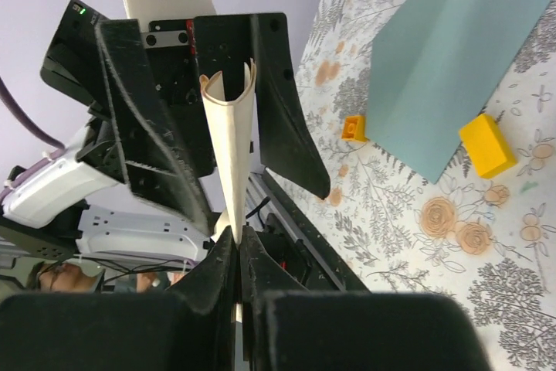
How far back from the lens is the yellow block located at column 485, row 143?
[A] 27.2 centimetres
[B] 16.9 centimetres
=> A
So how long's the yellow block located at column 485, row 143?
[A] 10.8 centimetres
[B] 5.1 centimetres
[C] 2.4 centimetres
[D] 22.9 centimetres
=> B
